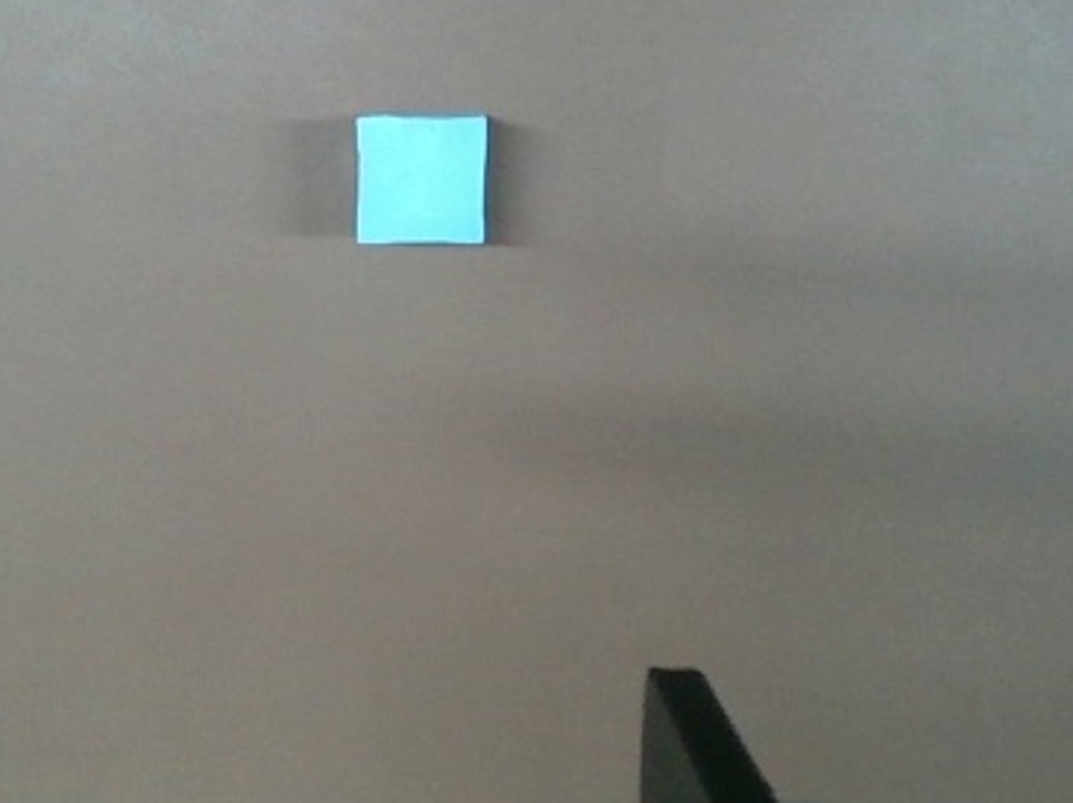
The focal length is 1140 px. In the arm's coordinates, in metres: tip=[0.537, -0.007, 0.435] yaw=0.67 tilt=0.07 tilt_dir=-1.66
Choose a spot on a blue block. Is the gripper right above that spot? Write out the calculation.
Blue block: at (420, 159)
Going straight down, the gripper lands at: (402, 306)
Gap right in the image: about 0.012 m
Gap up in the image: about 0.078 m
Image right, in the arm's axes = (cos(yaw), sin(yaw)) = (cos(0.67), sin(0.67)) = (0.784, 0.621)
Image up, in the arm's axes = (-sin(yaw), cos(yaw)) = (-0.621, 0.784)
Move = gap right * image right + gap up * image up = 0.012 * (0.784, 0.621) + 0.078 * (-0.621, 0.784) = (-0.039, 0.069) m
Target = tip + move = (0.537, -0.007) + (-0.039, 0.069) = (0.498, 0.062) m
Distance to move = sqrt((-0.039)^2 + 0.069^2) = 0.079 m
Lined up (within 0.02 m)? 0.079 >= 0.02, so no
